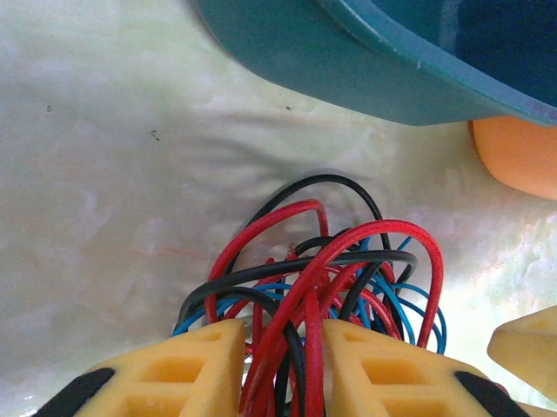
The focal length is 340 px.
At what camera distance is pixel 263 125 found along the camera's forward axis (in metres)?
0.129

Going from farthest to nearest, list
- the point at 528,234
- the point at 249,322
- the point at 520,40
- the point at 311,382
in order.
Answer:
the point at 528,234 > the point at 520,40 > the point at 249,322 > the point at 311,382

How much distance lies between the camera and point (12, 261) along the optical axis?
91 mm

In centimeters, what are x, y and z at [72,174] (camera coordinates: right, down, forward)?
(-6.0, -1.0, 9.8)

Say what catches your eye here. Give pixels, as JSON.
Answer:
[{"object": "cables", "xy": [322, 278]}]

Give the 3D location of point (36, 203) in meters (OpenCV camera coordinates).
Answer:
(-0.067, -0.001, 0.094)

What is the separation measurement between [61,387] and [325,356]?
0.077 metres

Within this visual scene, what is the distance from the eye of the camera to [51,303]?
0.096 m

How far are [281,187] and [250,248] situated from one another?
0.088 feet

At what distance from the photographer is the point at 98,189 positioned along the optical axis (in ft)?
0.333

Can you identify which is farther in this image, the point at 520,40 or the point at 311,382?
the point at 520,40

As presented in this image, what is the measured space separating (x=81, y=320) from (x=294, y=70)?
0.325 ft

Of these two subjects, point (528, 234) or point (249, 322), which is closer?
point (249, 322)

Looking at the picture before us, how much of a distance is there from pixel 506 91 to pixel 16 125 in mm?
134

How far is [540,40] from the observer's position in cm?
14.7

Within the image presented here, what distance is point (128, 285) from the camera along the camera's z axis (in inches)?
4.18

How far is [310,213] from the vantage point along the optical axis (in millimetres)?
141

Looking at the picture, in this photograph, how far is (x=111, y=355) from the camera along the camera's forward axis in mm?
104
